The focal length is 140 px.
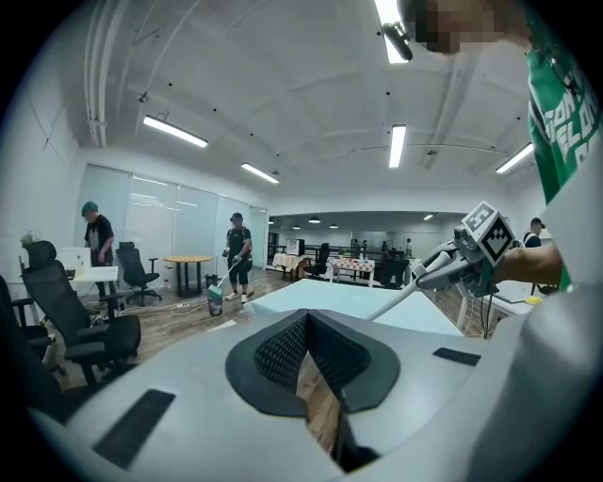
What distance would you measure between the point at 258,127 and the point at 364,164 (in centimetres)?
300.8

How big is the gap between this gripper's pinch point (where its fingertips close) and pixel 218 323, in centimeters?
215.0

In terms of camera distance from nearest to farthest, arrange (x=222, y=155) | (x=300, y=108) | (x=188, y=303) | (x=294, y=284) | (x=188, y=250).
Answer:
(x=294, y=284) < (x=188, y=303) < (x=300, y=108) < (x=188, y=250) < (x=222, y=155)

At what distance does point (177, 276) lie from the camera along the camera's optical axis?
6.946ft

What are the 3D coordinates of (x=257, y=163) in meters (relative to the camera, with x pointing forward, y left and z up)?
(3.842, 1.397, 2.344)

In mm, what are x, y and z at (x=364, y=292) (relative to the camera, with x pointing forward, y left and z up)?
(1140, -513, -438)

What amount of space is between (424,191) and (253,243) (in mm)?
5501

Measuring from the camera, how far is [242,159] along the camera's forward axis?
3599 mm

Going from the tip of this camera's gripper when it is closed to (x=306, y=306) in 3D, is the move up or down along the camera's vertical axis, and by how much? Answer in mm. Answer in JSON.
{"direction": "down", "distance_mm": 358}

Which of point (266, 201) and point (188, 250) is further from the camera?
point (266, 201)

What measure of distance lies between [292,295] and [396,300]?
89.8 cm

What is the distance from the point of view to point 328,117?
2.324m

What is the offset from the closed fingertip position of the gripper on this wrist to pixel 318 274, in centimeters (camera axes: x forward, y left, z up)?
(353.3, -36.7, -80.4)

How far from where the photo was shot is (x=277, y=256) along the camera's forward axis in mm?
3898

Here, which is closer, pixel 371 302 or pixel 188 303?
pixel 371 302

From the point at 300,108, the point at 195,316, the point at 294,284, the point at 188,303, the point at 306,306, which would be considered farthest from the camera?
the point at 300,108

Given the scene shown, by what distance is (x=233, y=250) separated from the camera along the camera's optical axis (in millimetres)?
2374

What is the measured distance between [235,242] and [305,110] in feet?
9.369

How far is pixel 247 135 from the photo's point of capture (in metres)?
2.840

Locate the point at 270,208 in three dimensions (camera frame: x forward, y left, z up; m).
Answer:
(5.174, 1.254, 1.237)

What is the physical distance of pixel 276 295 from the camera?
101.5 centimetres

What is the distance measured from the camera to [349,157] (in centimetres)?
361.6

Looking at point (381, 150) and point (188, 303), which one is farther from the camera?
point (381, 150)

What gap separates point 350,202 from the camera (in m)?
3.933

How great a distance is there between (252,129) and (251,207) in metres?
2.459

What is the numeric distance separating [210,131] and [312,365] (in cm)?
432.1

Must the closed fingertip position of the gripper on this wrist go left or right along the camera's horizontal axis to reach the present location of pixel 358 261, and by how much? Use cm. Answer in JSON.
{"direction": "right", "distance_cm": 121.5}
